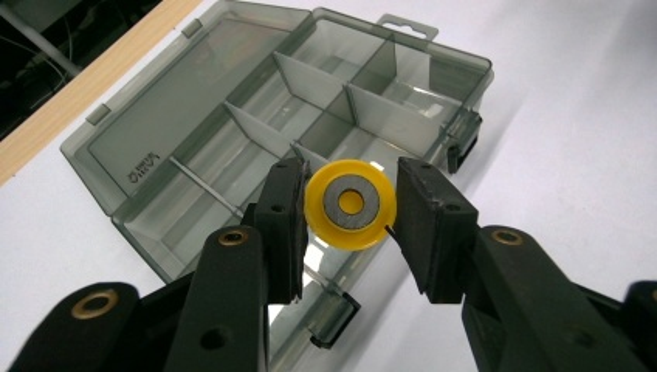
Q1. Give an estimate of the distance between pixel 509,169 and pixel 543,278. In centimeters, please. Roughly is fine.
A1. approximately 15 cm

Q2. From the camera, how far is pixel 519,98, in centimeters? Roughly is fine.
A2. approximately 21 cm

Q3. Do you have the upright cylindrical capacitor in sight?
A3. no

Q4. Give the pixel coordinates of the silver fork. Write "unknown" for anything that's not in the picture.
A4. unknown

Q5. what is distance of the open smoky-grey compartment box at 192,146 to the camera
In centimeters, please. Roughly is fine. Write "unknown" for anything that's not in the picture.
A5. approximately 21 cm

